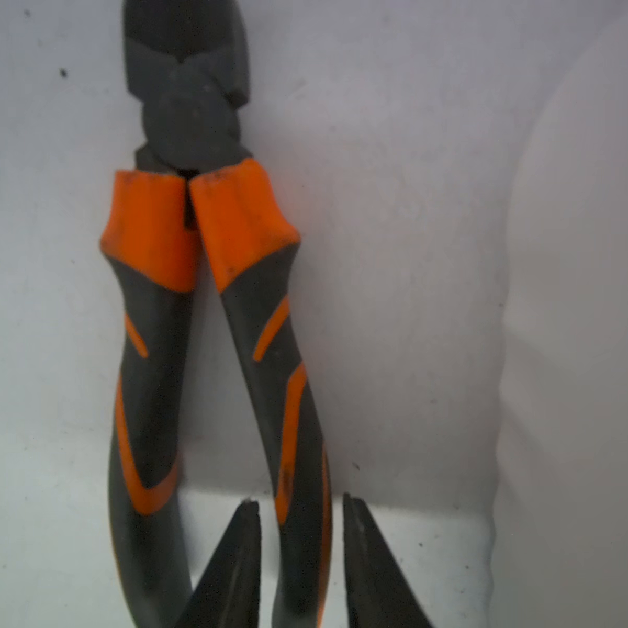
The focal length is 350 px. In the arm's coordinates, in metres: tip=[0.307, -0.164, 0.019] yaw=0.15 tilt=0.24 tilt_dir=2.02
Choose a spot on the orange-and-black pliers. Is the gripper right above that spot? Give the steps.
Orange-and-black pliers: at (193, 199)
Where the gripper would land: (294, 514)
Gap right in the picture ≈ -0.019 m
Gap up in the picture ≈ 0.077 m
Picture right, in the arm's axes = (cos(yaw), sin(yaw)) = (cos(0.15), sin(0.15)) = (0.989, 0.149)
Picture up, in the arm's axes = (-sin(yaw), cos(yaw)) = (-0.149, 0.989)
Move = gap right · picture right + gap up · picture up = -0.019 · (0.989, 0.149) + 0.077 · (-0.149, 0.989) = (-0.030, 0.073) m
New position = tip + move = (0.307, -0.164) + (-0.030, 0.073) = (0.277, -0.091) m
Length of the move = √((-0.030)² + 0.073²) = 0.079 m
Lined up (within 0.02 m)? 0.079 ≥ 0.02, so no
